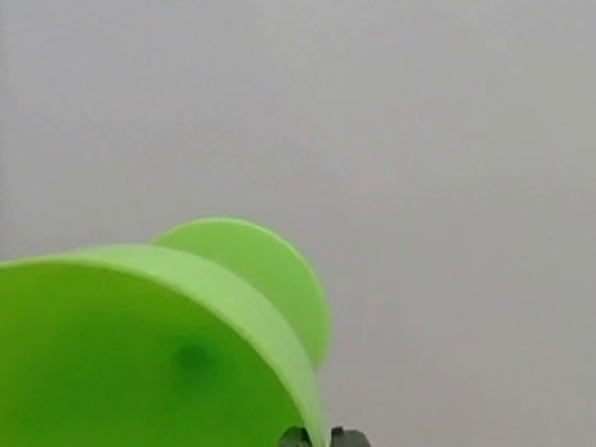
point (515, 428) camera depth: 0.52 meters
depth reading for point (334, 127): 0.58 meters
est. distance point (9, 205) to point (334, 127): 0.28 meters
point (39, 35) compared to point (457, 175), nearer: Point (457, 175)
